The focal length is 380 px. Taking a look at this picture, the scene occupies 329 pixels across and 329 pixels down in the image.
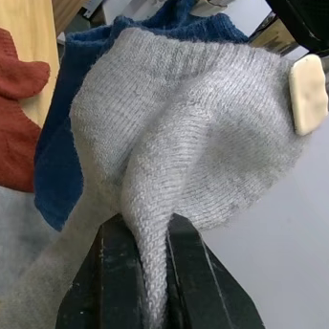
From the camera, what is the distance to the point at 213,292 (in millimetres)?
64

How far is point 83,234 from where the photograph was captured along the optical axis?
0.341 feet

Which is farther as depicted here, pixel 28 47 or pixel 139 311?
pixel 28 47

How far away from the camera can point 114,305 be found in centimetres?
5.9

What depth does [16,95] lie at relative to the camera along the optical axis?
0.324m

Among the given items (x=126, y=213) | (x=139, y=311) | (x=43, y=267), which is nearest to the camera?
(x=139, y=311)

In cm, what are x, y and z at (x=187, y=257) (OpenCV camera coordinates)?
(0.4, 1.7, 7.0)

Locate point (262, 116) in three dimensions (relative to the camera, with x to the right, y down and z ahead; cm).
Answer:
(2.5, -1.2, 10.1)

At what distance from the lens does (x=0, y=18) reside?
0.366 metres

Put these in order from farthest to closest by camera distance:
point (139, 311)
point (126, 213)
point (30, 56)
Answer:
point (30, 56)
point (126, 213)
point (139, 311)

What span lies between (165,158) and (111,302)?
0.037 m

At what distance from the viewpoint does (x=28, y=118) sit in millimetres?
324

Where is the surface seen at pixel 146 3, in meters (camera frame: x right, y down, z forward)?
(-0.052, -0.452, 1.072)

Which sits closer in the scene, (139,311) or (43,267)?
(139,311)

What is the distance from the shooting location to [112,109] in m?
0.102

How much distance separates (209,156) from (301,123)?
0.091ft

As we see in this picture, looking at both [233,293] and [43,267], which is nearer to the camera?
[233,293]

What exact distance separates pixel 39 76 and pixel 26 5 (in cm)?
12.1

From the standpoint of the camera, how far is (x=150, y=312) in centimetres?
6.6

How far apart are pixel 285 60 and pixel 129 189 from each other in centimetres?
5.8

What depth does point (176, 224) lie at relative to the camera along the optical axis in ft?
0.267

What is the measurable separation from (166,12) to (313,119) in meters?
0.091

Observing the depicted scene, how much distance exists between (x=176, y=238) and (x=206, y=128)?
0.101 feet
